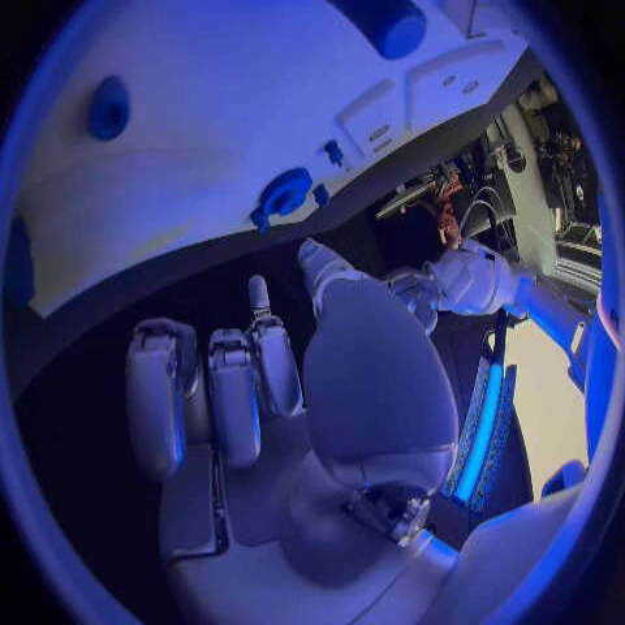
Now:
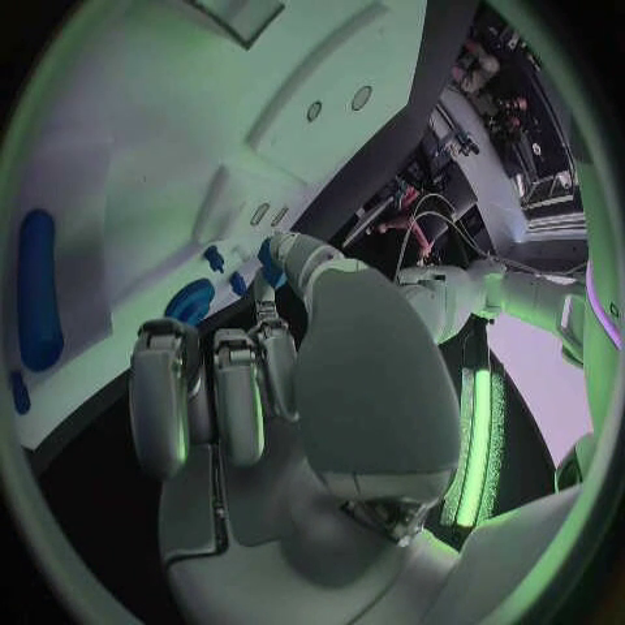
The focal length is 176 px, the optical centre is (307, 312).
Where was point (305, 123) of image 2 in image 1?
[440, 85]
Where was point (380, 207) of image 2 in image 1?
[421, 189]
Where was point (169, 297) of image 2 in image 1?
[280, 170]
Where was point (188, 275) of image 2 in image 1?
[305, 156]
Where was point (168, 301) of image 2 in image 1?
[276, 174]
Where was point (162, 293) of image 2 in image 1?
[281, 159]
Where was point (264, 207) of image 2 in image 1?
[383, 130]
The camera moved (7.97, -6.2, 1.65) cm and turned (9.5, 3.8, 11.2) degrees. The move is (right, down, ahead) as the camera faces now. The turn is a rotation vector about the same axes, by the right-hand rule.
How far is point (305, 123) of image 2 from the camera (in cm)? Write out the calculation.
Same point in image 1: (440, 85)
Lens distortion: too large to triangulate
Depth ≈ 9.3 cm
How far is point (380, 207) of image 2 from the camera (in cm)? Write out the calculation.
Same point in image 1: (421, 189)
Lens distortion: too large to triangulate
Depth ≈ 128.8 cm
